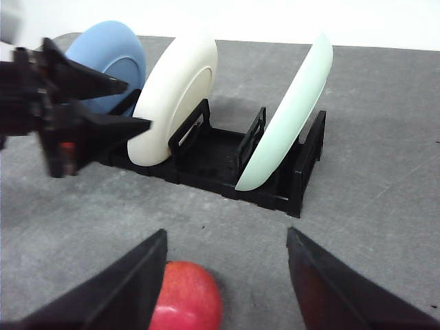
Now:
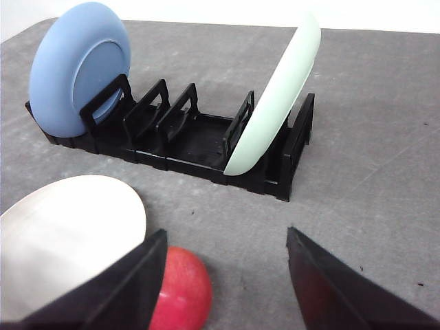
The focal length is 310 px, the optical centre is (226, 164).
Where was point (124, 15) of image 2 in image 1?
[140, 31]
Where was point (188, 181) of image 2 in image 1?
[198, 194]
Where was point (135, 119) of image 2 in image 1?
hidden
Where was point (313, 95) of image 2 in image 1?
[324, 112]
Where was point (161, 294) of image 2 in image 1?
[172, 308]
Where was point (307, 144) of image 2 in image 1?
[318, 160]
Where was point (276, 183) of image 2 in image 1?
[286, 199]
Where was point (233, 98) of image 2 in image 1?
[244, 113]
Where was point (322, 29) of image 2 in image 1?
[333, 47]
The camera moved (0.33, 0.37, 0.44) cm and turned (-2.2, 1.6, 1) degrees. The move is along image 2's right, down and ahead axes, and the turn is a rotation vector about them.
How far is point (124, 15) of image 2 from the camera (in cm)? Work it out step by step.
In image 1: (140, 31)
Lens distortion: small
Corrected for the turn = (140, 31) rotated by (2.2, -1.6, -1) degrees = (127, 17)
Disparity in x = 127 − 124 = 3 px, too small to triangulate
Depth by eye ≈ 84.0 cm
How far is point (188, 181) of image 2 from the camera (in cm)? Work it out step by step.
In image 1: (198, 194)
Lens distortion: small
Corrected for the turn = (198, 194) rotated by (2.2, -1.6, -1) degrees = (190, 183)
Disparity in x = 190 − 188 = 2 px, too small to triangulate
Depth by eye ≈ 42.0 cm
